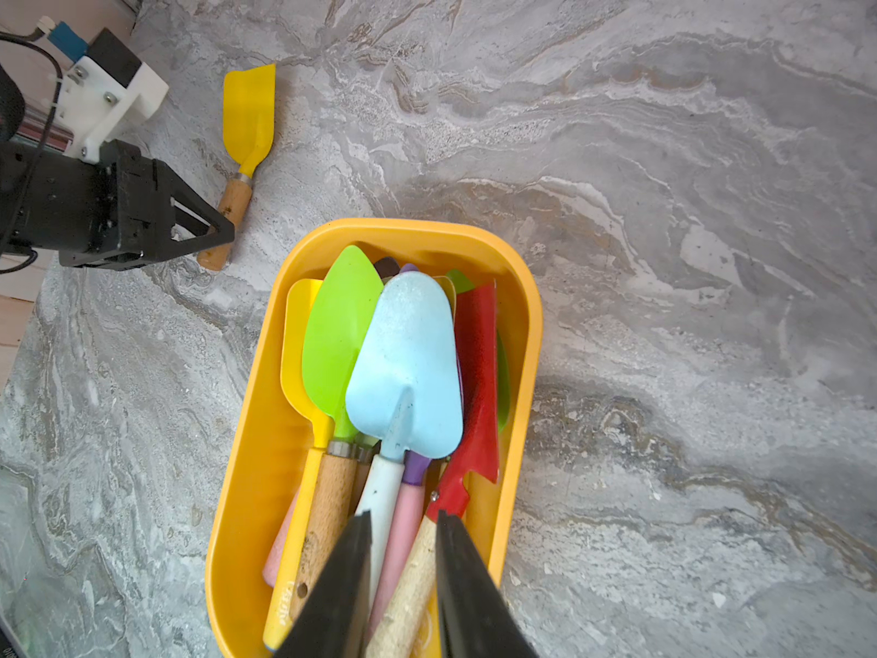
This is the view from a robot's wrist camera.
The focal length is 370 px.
(1) I need the light blue shovel at pixel x=403, y=389 at the yellow shovel at pixel x=246, y=85. Do I move it left or right in the picture?
Solution: Left.
(2) is the yellow shovel at pixel x=246, y=85 down or up from the red shovel at pixel x=477, y=455 in the frame
Solution: Up.
(3) With respect to the camera, is the light blue shovel at pixel x=403, y=389 moved farther or closer when it's brought to the yellow shovel at pixel x=246, y=85?
Solution: Farther.
(4) In the frame, is the yellow shovel at pixel x=246, y=85 to the right or to the left of the red shovel at pixel x=477, y=455?
Solution: Left.
(5) Is the red shovel at pixel x=477, y=455 at a smaller or larger distance from the camera than the yellow shovel at pixel x=246, y=85? Say closer or farther.
Solution: Closer.
(6) To put the yellow shovel at pixel x=246, y=85 at the light blue shovel at pixel x=403, y=389, which way in the frame must it move? Answer with up or down.
Solution: Down.
